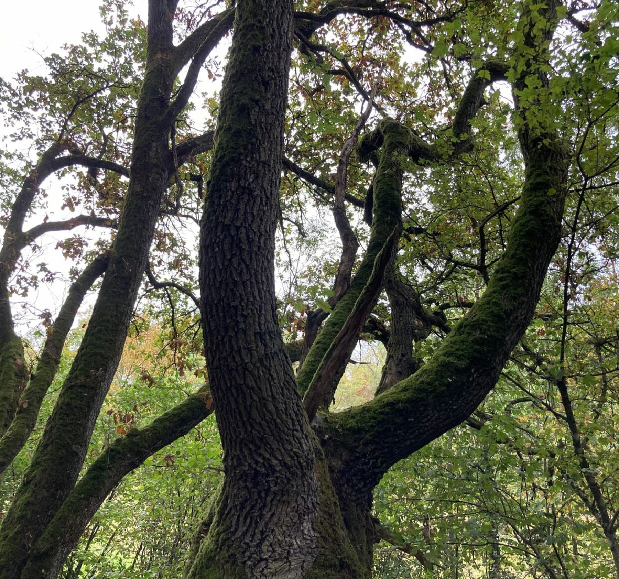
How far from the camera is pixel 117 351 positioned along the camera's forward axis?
3.64m

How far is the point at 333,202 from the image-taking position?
17.8ft

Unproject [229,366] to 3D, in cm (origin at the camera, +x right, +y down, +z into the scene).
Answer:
(-39, 38, 192)

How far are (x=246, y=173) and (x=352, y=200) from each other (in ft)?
12.8

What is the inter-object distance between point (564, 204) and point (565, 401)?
5.23 ft

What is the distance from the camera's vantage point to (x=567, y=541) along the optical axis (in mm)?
3314

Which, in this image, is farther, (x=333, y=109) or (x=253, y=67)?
(x=333, y=109)

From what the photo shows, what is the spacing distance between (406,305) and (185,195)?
485 cm

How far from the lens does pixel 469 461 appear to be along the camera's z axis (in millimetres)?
3770

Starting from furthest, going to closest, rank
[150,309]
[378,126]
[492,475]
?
[150,309], [378,126], [492,475]

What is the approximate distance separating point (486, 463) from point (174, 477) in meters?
4.33

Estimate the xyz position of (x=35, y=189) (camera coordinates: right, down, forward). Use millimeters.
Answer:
(-3397, -1242, 4867)

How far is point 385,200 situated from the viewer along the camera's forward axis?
146 inches

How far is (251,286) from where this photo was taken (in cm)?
192

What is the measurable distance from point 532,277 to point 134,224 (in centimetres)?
363

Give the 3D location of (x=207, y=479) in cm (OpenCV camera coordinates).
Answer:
(-151, 280, 580)

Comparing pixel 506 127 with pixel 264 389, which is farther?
pixel 506 127

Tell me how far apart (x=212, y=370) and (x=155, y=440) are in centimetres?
259

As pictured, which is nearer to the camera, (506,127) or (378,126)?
(378,126)

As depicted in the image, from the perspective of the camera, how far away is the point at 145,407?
24.7 ft

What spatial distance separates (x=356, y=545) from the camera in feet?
8.36

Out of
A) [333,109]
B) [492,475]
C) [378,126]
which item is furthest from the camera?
[333,109]

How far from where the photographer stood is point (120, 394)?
8797 mm
